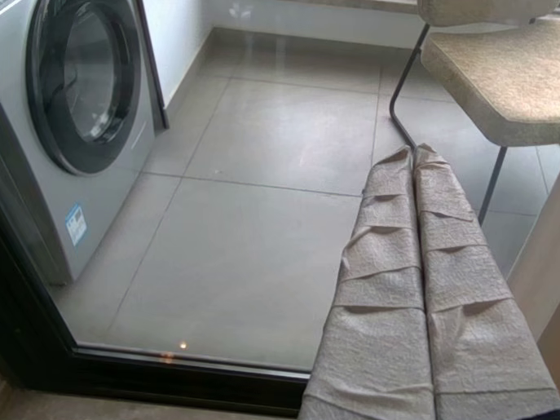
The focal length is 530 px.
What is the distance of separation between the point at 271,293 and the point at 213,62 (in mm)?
956

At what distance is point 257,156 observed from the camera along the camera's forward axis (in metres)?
1.620

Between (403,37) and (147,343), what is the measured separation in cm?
131.0

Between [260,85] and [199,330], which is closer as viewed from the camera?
[199,330]

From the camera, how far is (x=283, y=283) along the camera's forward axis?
1.334m

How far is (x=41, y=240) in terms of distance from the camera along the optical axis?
117.5cm

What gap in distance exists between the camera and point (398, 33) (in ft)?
6.022

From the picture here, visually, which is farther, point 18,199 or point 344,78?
point 344,78

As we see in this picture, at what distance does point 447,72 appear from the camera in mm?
1363

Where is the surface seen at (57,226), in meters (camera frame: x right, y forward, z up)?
(-0.455, 1.204, -0.034)

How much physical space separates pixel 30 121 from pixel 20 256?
0.258 metres

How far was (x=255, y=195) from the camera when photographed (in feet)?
5.001

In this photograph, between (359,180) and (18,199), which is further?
(359,180)

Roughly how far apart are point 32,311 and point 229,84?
3.391 feet

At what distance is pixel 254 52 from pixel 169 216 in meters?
0.767

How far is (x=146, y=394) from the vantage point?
3.718 ft

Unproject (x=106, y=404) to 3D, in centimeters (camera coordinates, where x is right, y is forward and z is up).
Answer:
(-33.3, 113.1, -38.3)

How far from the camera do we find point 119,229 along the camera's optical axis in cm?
146.8

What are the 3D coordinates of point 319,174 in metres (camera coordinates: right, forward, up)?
(0.122, 1.566, 0.100)

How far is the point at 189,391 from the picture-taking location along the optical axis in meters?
1.121

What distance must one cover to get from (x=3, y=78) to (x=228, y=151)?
0.724 meters
